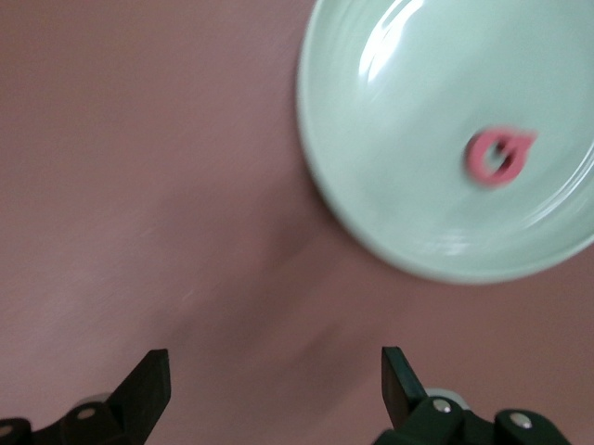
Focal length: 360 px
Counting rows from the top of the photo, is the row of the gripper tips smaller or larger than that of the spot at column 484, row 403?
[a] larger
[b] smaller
b
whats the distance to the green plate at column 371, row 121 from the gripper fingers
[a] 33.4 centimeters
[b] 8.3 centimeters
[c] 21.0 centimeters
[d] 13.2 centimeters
d
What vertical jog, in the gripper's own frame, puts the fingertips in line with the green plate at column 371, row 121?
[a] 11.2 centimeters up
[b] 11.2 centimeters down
a
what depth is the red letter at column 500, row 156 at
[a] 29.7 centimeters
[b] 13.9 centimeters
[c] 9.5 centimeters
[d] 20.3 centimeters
d
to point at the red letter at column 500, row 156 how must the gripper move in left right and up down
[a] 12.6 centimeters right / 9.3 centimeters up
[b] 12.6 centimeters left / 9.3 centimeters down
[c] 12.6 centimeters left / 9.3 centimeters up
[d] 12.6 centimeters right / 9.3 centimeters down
a
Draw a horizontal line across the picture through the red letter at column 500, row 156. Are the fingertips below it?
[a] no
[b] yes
b
